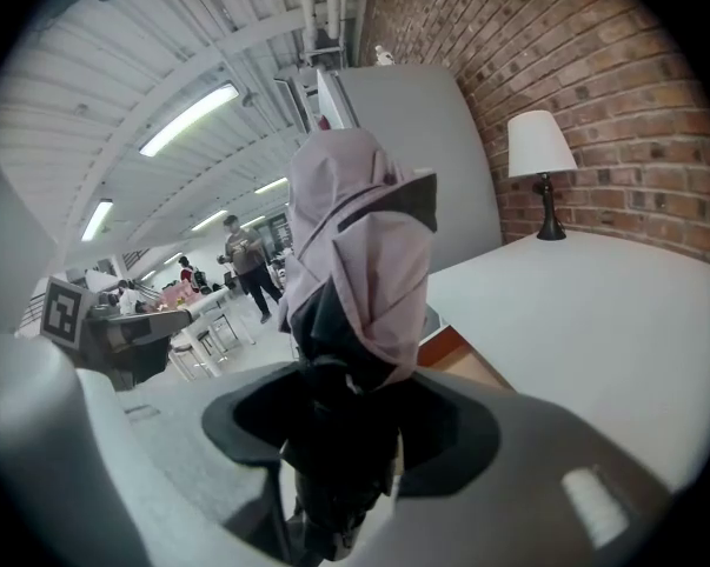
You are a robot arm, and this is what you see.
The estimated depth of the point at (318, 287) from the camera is 7 cm.
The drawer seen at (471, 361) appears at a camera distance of 42 cm.
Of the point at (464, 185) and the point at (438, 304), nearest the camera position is the point at (438, 304).
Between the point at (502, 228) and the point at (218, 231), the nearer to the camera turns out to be the point at (502, 228).
